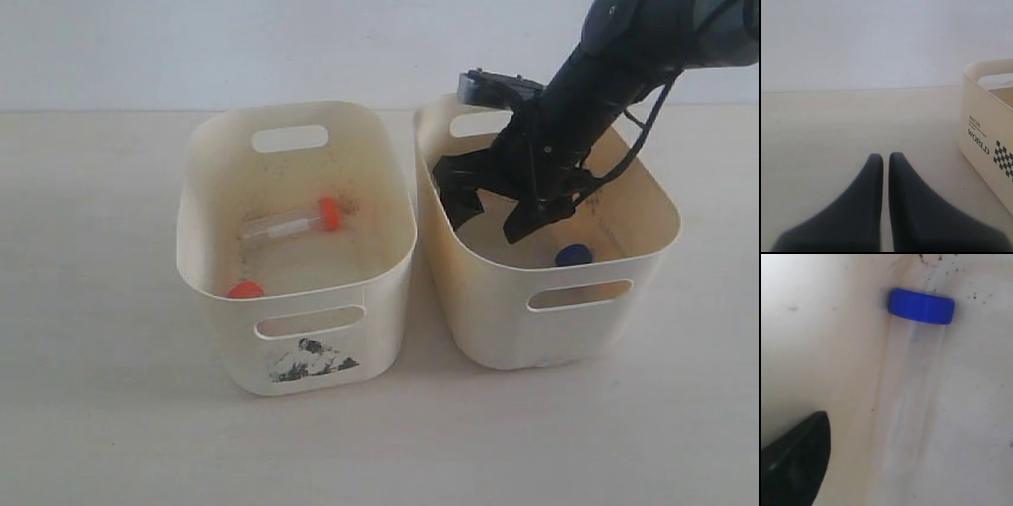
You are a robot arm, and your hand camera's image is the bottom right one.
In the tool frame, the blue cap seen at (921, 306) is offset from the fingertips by 0.001 m to the left, 0.047 m up and 0.029 m forward.
